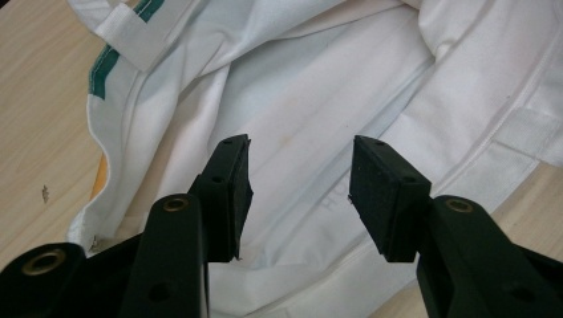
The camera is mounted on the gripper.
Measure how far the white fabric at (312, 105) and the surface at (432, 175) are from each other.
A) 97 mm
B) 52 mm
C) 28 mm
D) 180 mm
A) 97 mm
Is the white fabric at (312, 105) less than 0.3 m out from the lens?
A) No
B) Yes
B) Yes
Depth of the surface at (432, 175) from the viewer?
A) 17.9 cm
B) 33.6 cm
A) 17.9 cm
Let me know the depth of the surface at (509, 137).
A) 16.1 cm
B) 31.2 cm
A) 16.1 cm
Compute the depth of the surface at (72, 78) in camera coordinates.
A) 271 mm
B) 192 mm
A) 271 mm
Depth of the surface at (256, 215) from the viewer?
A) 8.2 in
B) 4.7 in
A) 8.2 in
